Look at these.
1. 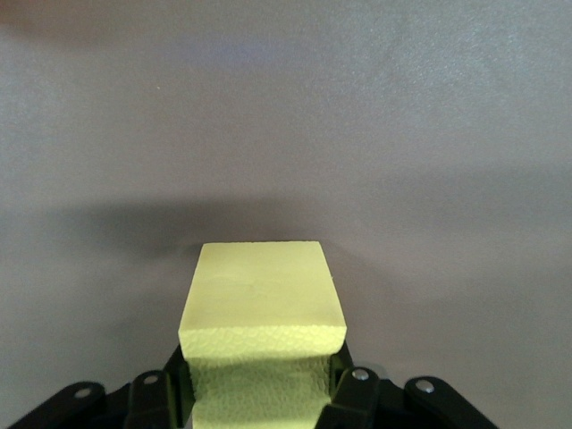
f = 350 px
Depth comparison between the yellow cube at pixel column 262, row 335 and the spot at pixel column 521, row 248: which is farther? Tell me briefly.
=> The spot at pixel column 521, row 248, by depth.
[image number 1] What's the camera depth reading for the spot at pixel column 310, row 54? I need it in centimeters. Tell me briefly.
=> 17.0 cm.
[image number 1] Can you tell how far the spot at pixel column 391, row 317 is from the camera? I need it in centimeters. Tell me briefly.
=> 19.6 cm, roughly.
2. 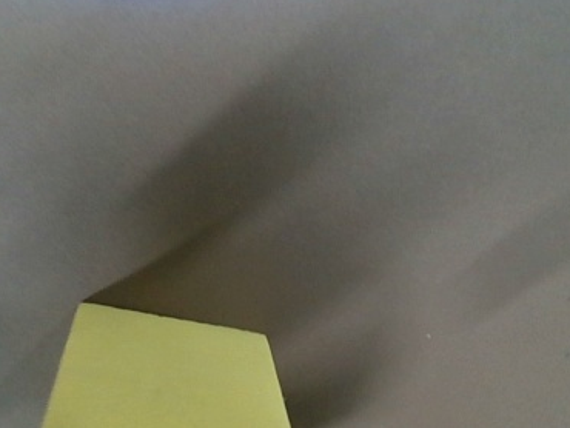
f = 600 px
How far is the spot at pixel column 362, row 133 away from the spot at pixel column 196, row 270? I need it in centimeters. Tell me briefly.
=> Roughly 6.1 cm in a straight line.
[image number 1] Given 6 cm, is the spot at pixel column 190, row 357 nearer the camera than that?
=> No.
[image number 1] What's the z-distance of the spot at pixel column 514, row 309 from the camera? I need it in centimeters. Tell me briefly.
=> Looks like 19.2 cm.
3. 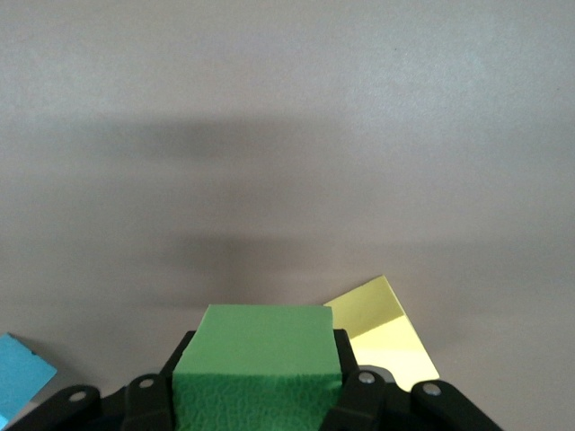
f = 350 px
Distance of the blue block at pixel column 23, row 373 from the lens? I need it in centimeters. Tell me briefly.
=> It's 32.2 cm away.
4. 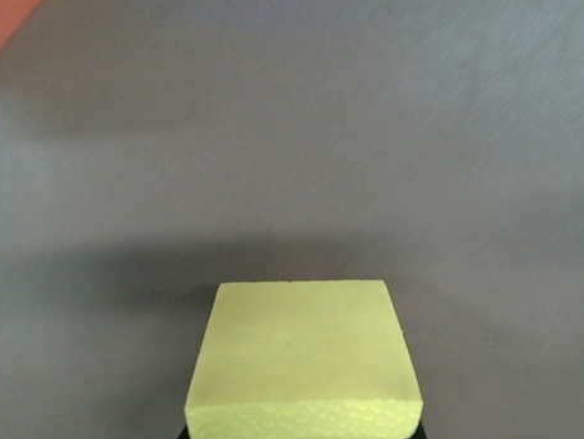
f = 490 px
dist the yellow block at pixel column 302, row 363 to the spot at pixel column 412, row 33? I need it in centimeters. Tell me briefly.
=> The distance is about 13.1 cm.
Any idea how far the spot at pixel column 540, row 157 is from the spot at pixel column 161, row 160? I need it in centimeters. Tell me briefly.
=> roughly 15.3 cm
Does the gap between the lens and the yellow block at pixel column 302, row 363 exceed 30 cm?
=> No.
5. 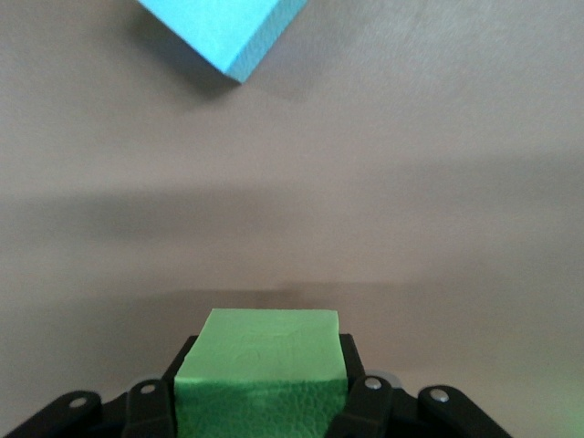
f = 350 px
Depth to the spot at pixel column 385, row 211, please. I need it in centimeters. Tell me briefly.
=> 21.1 cm.
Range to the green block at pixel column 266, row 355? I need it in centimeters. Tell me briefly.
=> Roughly 13.2 cm.
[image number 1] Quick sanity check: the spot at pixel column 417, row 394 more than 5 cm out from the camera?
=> Yes.
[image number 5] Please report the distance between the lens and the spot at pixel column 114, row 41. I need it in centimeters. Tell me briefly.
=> It's roughly 18.4 cm from the lens.
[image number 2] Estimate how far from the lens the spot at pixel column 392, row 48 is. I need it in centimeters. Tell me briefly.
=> 15.8 cm or so.
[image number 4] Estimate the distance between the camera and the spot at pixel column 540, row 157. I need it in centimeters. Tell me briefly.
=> Close to 18.4 cm.
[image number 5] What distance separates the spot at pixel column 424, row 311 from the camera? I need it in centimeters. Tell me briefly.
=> Roughly 22.8 cm from the viewpoint.
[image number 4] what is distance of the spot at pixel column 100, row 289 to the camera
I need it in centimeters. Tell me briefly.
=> About 22.1 cm.
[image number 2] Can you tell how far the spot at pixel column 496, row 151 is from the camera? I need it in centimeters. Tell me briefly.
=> Close to 17.3 cm.
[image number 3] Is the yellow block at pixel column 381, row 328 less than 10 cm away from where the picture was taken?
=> No.
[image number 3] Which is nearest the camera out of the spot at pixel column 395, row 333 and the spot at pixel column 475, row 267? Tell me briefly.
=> That would be the spot at pixel column 395, row 333.
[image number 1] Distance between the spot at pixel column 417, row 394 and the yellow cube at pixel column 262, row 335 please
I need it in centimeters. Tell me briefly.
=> approx 5.0 cm
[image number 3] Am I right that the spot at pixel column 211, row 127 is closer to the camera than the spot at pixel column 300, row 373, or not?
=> No.
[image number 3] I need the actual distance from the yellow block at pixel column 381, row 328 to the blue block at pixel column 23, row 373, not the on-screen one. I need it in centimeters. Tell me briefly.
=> They're about 33.0 cm apart.
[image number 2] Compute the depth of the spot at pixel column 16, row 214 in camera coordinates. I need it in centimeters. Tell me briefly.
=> 16.1 cm or so.
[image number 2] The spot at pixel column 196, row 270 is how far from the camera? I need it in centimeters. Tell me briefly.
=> That's 17.4 cm.
